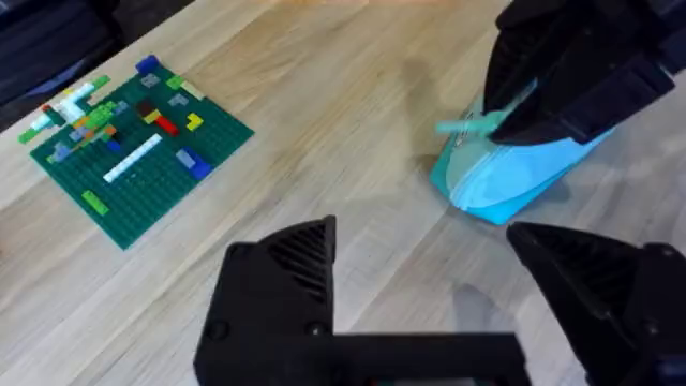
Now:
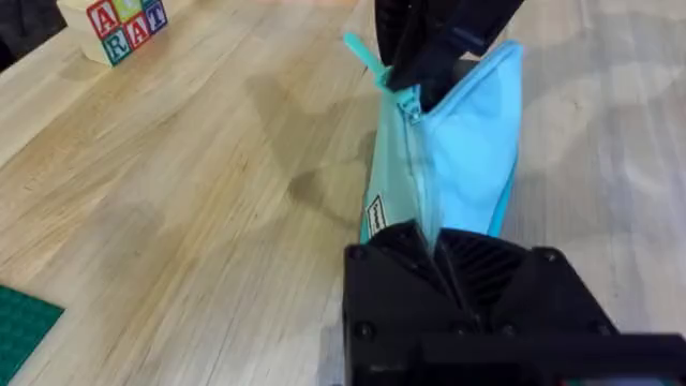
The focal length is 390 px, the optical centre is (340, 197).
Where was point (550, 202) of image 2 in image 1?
[618, 159]
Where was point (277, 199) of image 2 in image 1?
[395, 102]
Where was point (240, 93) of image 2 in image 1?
[392, 17]
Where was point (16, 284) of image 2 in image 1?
[230, 112]
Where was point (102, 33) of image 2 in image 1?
out of view
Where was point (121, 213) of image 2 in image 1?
[294, 86]
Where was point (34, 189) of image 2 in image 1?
[246, 57]
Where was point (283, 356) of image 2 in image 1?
[371, 197]
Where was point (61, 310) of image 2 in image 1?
[253, 132]
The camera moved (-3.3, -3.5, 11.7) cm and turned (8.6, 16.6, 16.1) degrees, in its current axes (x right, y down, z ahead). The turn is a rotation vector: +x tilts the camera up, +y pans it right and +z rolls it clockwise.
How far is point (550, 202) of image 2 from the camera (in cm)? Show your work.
In image 1: (618, 159)
Lens distortion: small
Without the rotation = (618, 159) rotated by (-8.6, -16.6, -16.1) degrees = (462, 168)
Parallax in x = 462 - 550 = -88 px
Pixels from centre = 462 - 340 = 122 px
Depth = (focal length * move right - pixels from centre * move ahead) / parallax = (390 * (-3.3) - 122 * 11.7) / (-88) = (-1287 - 1427.4) / (-88) = -2714.4 / (-88) = 30.8 cm
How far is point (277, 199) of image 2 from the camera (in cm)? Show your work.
In image 1: (395, 102)
Lens distortion: small
Without the rotation = (395, 102) rotated by (-8.6, -16.6, -16.1) degrees = (262, 166)
Parallax in y = 166 - 199 = -33 px
Pixels from centre = 166 - 197 = -31 px
Depth = (focal length * move down - pixels from centre * move ahead) / parallax = (390 * (-3.5) - (-31) * 11.7) / (-33) = (-1365 - (-362.7)) / (-33) = -1002.3 / (-33) = 30.4 cm
